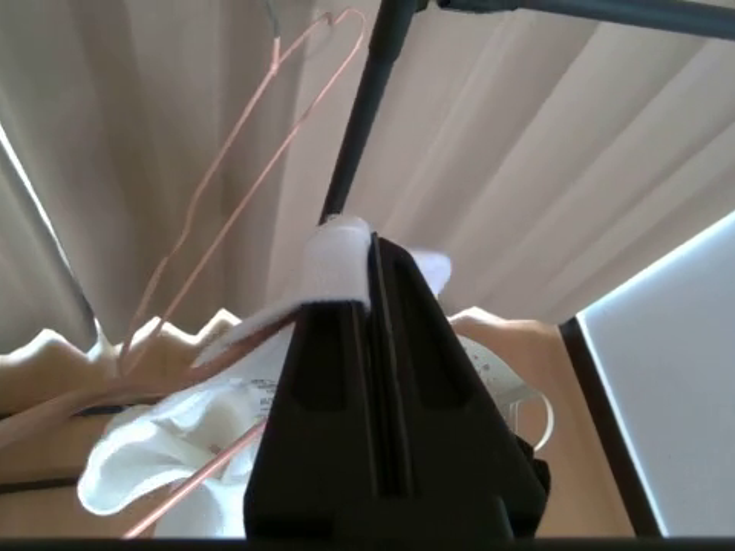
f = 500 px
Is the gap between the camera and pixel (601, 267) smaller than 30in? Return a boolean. False
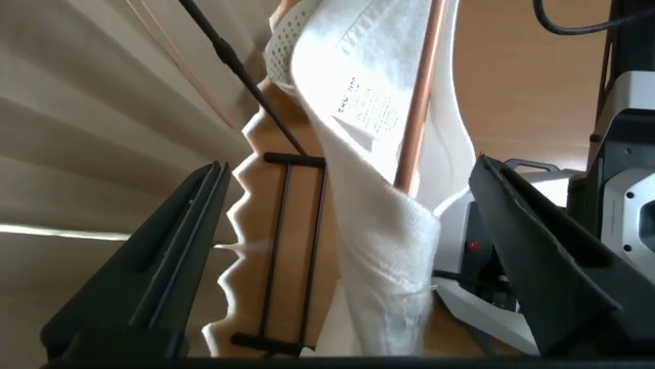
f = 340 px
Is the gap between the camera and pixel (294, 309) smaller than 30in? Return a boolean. False
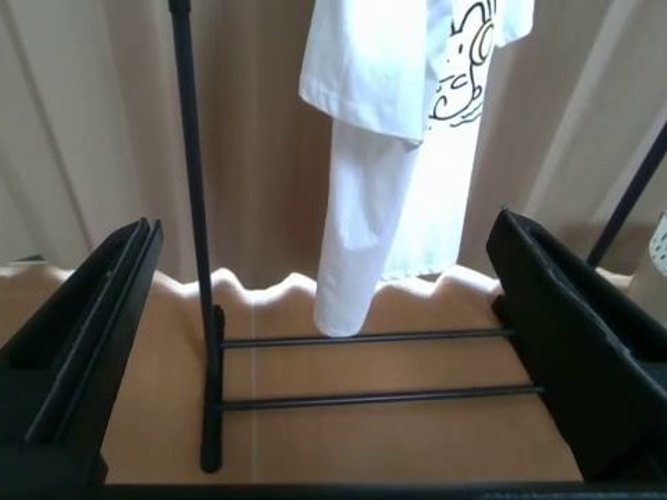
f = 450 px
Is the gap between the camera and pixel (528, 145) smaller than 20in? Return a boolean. False
